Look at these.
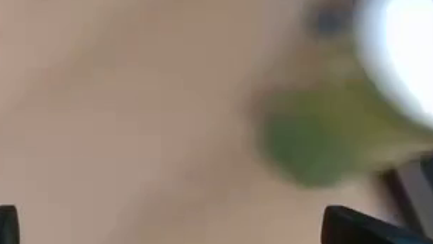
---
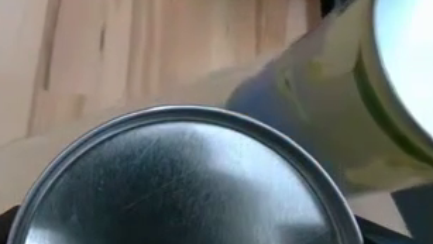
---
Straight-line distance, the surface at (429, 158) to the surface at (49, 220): 10 centimetres.
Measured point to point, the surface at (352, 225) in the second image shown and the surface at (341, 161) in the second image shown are 6 centimetres apart.
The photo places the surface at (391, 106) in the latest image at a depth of 13 centimetres.
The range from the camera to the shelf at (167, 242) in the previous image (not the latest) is 22 centimetres.
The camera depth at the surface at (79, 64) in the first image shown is 24 centimetres.
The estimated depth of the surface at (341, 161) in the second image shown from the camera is 15 centimetres.
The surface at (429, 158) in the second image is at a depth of 13 centimetres.
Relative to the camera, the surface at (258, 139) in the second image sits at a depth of 10 centimetres.
